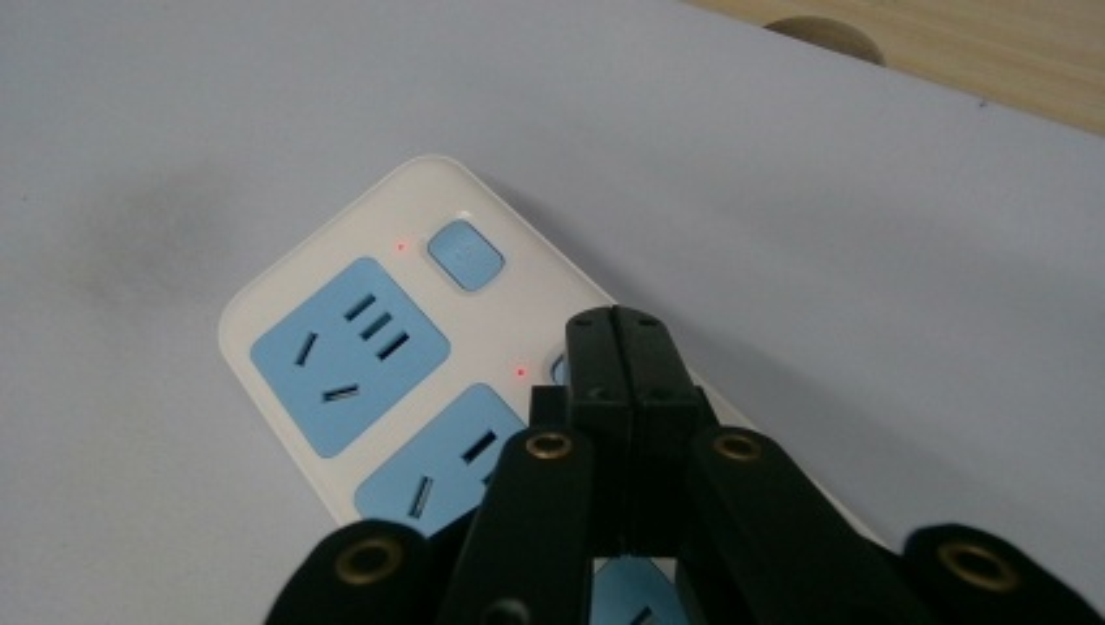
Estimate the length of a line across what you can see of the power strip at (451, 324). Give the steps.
True size ≈ 6.9 cm
Opposite edges: (290, 452), (551, 245)
Apparent size = sqrt((551 - 290)^2 + (452 - 245)^2) = 333 px
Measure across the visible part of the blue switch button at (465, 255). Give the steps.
True size ≈ 1.1 cm
Opposite edges: (448, 273), (483, 238)
Apparent size = sqrt((483 - 448)^2 + (273 - 238)^2) = 49 px
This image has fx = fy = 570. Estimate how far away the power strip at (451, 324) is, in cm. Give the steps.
Depth = focal length * true size / apparent size = 570 * 6.9 / 333 = 11.8 cm
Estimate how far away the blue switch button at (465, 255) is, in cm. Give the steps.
Depth = focal length * true size / apparent size = 570 * 1.1 / 49 = 12.8 cm
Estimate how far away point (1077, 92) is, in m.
0.182
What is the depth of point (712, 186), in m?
0.159
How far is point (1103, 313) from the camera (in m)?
0.134
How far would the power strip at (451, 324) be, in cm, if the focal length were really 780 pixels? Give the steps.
Depth = focal length * true size / apparent size = 780 * 6.9 / 333 = 16.2 cm
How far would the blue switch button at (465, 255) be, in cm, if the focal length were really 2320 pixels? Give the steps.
Depth = focal length * true size / apparent size = 2320 * 1.1 / 49 = 52.1 cm
